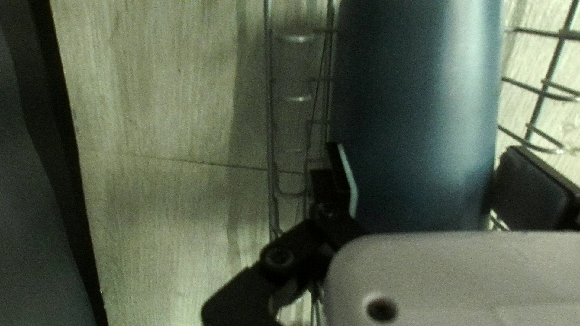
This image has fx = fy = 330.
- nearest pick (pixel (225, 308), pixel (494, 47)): Pixel (225, 308).
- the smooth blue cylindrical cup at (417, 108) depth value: 12.3 cm.
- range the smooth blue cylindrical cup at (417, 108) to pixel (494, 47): 3.7 cm.
